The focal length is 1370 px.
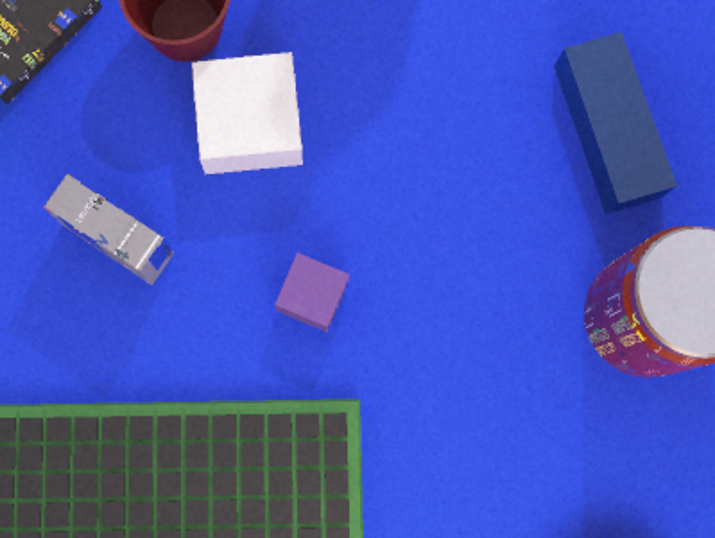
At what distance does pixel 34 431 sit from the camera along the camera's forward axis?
0.94 metres

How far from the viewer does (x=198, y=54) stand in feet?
3.21

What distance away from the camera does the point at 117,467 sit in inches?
36.98

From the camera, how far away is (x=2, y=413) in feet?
3.10

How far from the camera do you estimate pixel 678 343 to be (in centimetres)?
83.1

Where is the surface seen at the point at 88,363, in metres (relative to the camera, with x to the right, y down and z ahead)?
(-0.189, 0.066, 0.965)

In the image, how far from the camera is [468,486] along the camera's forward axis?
96.2 cm

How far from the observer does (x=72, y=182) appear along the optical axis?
0.91 m

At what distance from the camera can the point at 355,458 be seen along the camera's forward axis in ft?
3.11

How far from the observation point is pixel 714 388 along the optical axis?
38.47 inches

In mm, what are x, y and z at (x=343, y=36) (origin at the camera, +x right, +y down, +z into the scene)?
(-10, -171, 1004)

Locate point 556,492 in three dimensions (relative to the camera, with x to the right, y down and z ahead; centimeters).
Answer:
(13.6, 15.3, 96.4)
